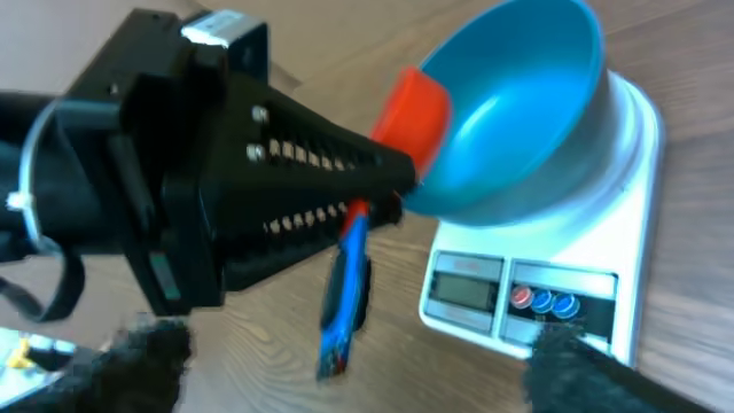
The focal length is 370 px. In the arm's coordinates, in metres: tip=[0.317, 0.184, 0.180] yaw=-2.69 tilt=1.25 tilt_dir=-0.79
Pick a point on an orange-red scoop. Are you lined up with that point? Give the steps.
Orange-red scoop: at (411, 126)
Where the gripper would land if it went straight down: below the image
Error right in the image ≈ 0.012 m
Error up in the image ≈ 0.087 m
Image right, in the arm's axes = (cos(yaw), sin(yaw)) = (cos(-2.69), sin(-2.69)) = (-0.900, -0.436)
Image up, in the arm's axes = (-sin(yaw), cos(yaw)) = (0.436, -0.900)
Move = error right × image right + error up × image up = 0.012 × (-0.900, -0.436) + 0.087 × (0.436, -0.900) = (0.027, -0.084) m
Target = tip + move = (0.317, 0.184) + (0.027, -0.084) = (0.344, 0.100) m
Length of the move = √(0.027² + (-0.084)²) = 0.088 m
Lined up (within 0.02 m)? 0.088 ≥ 0.02, so no
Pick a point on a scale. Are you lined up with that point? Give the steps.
Scale: at (548, 269)
Where the gripper would land if it went straight down: below the image
Error right in the image ≈ 0.002 m
Error up in the image ≈ 0.087 m
Image right, in the arm's axes = (cos(yaw), sin(yaw)) = (cos(-2.69), sin(-2.69)) = (-0.900, -0.436)
Image up, in the arm's axes = (-sin(yaw), cos(yaw)) = (0.436, -0.900)
Move = error right × image right + error up × image up = 0.002 × (-0.900, -0.436) + 0.087 × (0.436, -0.900) = (0.036, -0.079) m
Target = tip + move = (0.317, 0.184) + (0.036, -0.079) = (0.353, 0.105) m
Length of the move = √(0.036² + (-0.079)²) = 0.087 m
Lined up (within 0.02 m)? 0.087 ≥ 0.02, so no
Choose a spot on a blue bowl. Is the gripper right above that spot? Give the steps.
Blue bowl: at (518, 69)
Where the gripper would land if it went straight down: below the image
Error right in the image ≈ 0.042 m
Error up in the image ≈ 0.233 m
Image right, in the arm's axes = (cos(yaw), sin(yaw)) = (cos(-2.69), sin(-2.69)) = (-0.900, -0.436)
Image up, in the arm's axes = (-sin(yaw), cos(yaw)) = (0.436, -0.900)
Move = error right × image right + error up × image up = 0.042 × (-0.900, -0.436) + 0.233 × (0.436, -0.900) = (0.064, -0.228) m
Target = tip + move = (0.317, 0.184) + (0.064, -0.228) = (0.381, -0.044) m
Length of the move = √(0.064² + (-0.228)²) = 0.237 m
Lined up (within 0.02 m)? 0.237 ≥ 0.02, so no
